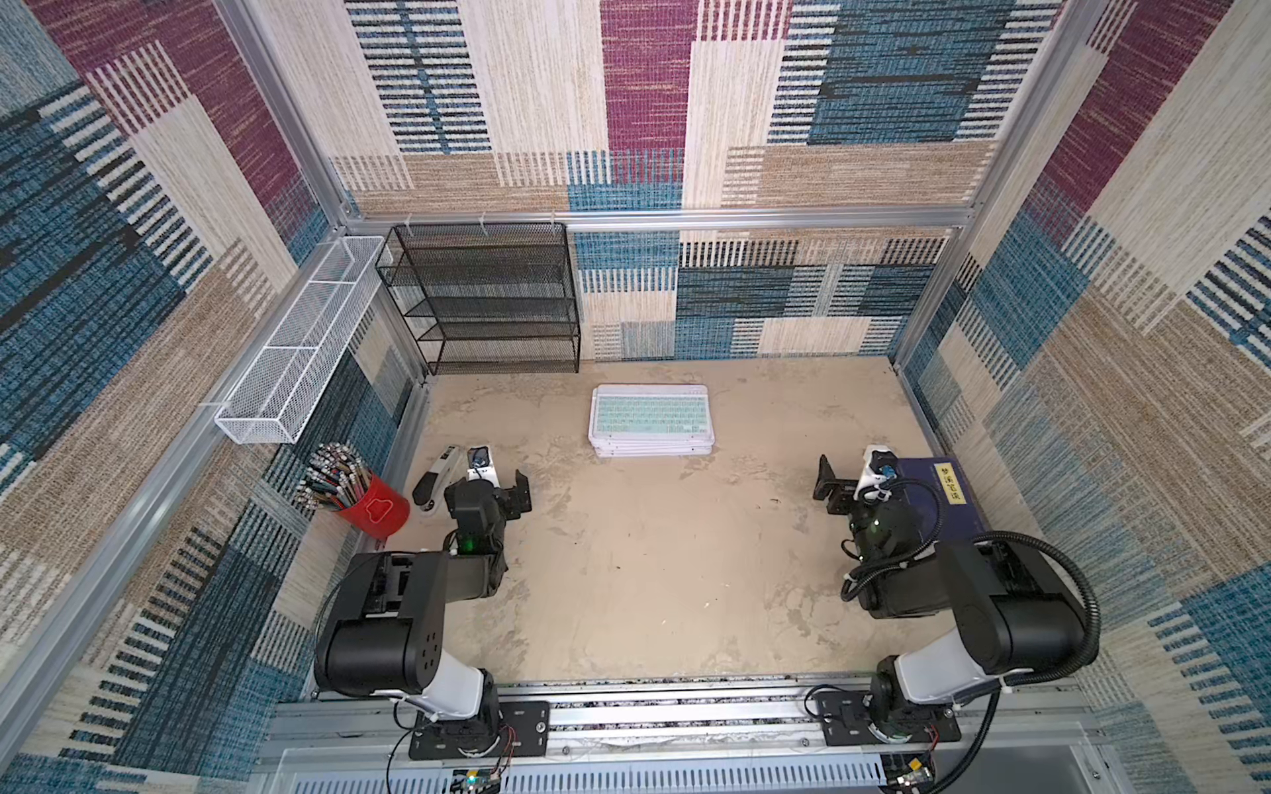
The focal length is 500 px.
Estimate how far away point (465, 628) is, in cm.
85.1
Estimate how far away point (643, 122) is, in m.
0.84
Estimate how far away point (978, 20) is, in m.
0.74
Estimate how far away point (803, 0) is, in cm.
71.0
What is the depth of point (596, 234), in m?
1.01
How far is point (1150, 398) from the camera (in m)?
0.65
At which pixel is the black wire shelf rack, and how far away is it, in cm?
(474, 298), 112.0 cm
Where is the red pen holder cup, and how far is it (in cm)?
(381, 511), 89.8 cm
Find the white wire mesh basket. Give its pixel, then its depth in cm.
(282, 386), 73.3 cm
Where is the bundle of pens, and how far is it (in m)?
(337, 476), 0.833 m
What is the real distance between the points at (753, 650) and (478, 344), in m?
0.89
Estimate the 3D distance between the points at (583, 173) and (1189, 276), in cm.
85.8
